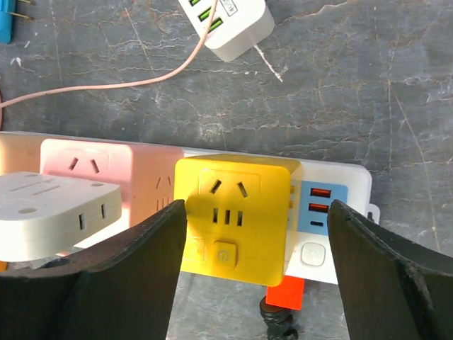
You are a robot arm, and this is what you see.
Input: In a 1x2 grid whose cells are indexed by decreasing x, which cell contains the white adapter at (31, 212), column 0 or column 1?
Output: column 1
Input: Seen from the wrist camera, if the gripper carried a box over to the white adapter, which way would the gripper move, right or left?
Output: left
